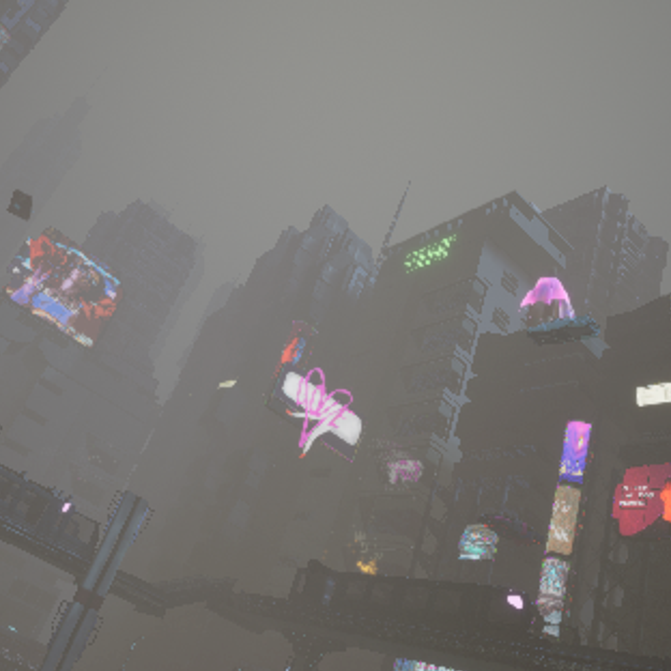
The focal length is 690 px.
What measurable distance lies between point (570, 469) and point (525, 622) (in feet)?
85.8

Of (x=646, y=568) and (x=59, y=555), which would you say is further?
(x=59, y=555)

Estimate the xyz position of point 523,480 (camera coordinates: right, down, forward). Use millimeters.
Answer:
(15510, 12442, 61126)

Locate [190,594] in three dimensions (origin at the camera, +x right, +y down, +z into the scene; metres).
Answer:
(-12.74, 22.24, 57.78)

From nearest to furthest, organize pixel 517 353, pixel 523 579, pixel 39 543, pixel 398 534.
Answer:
1. pixel 39 543
2. pixel 523 579
3. pixel 517 353
4. pixel 398 534

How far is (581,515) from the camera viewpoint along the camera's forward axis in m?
54.3

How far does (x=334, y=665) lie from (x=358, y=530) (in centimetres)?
1450

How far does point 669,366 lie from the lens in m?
57.3

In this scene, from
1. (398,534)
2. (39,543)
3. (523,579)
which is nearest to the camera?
(39,543)

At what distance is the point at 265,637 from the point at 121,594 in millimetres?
28140

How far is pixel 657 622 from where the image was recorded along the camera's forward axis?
4608 centimetres

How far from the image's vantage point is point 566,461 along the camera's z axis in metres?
58.5

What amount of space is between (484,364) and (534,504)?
16214 millimetres

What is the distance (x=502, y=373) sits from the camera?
68.7m

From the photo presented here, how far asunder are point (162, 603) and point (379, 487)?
30884mm

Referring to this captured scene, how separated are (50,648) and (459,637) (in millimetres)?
29225

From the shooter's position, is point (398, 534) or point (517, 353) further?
point (398, 534)

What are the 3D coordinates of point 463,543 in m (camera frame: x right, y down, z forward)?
(9.96, 16.99, 57.85)

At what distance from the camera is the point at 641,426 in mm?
55600

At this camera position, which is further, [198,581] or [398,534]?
[398,534]

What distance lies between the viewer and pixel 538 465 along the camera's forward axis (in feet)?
200

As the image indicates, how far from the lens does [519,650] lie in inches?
1548

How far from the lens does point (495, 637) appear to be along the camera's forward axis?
40732 millimetres
